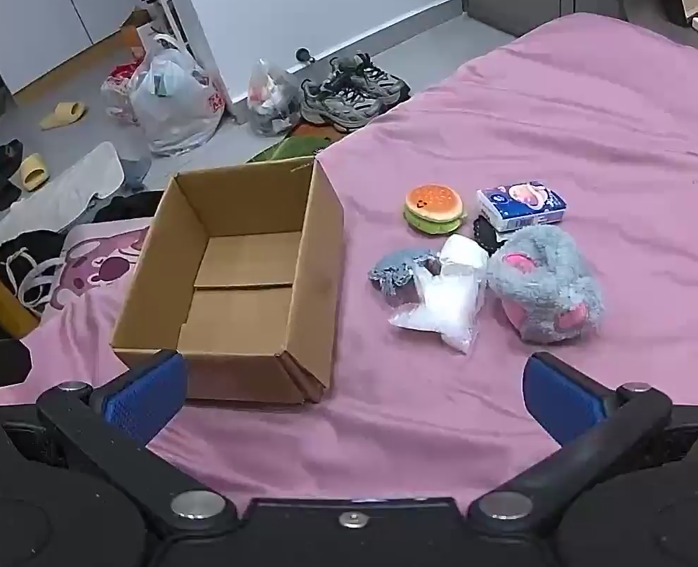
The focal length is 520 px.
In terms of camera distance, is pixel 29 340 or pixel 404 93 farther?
pixel 404 93

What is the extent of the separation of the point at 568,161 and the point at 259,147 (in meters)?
1.062

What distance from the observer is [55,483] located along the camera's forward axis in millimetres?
58

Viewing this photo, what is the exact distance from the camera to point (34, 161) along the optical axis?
1586 mm

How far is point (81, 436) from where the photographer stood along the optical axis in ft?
0.236

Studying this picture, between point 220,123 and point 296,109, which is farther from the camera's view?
point 220,123

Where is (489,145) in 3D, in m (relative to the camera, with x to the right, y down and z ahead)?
(0.155, -0.150, 0.549)

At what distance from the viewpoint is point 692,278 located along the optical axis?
1.266 ft

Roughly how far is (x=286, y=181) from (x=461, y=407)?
25.6cm

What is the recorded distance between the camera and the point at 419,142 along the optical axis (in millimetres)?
579

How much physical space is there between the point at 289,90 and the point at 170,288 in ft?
3.303

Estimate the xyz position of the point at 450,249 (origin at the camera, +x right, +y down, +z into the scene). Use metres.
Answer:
(0.090, -0.030, 0.459)

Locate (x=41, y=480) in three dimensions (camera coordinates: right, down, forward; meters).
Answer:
(-0.041, 0.027, 0.058)

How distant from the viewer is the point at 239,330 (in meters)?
0.480

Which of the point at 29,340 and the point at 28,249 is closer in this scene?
the point at 29,340

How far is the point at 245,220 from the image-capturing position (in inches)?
20.92

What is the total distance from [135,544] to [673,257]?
18.78 inches

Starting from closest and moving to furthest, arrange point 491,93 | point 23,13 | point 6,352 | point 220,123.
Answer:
point 6,352 < point 491,93 < point 220,123 < point 23,13

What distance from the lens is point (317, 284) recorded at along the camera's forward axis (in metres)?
0.419

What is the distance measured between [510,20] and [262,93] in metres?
0.862

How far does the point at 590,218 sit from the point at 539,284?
0.468 ft

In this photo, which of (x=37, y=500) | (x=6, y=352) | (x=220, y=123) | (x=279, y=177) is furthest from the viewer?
(x=220, y=123)

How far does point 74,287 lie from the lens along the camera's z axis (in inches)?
41.87
